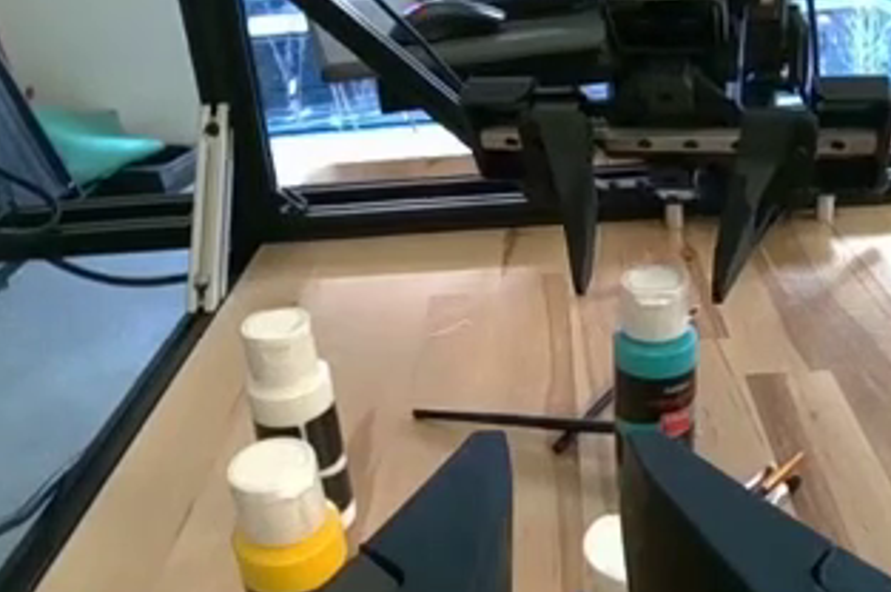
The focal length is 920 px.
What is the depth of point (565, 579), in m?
0.360
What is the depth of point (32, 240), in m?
0.716
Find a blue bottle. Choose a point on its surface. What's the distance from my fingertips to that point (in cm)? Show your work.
Where the fingertips would meet: at (580, 460), depth: about 10.9 cm
Blue bottle: at (653, 342), depth: about 36.5 cm
Forward = object depth - fingertip depth = 36.5 - 10.9 = 25.6 cm
Right of the fingertips: about 5.4 cm
Down from the fingertips: about -0.3 cm
Distance = sqrt(forward^2 + right^2 + down^2) = sqrt(25.6^2 + 5.4^2 + (-0.3)^2) = 26.2 cm
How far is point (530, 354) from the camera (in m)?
0.520
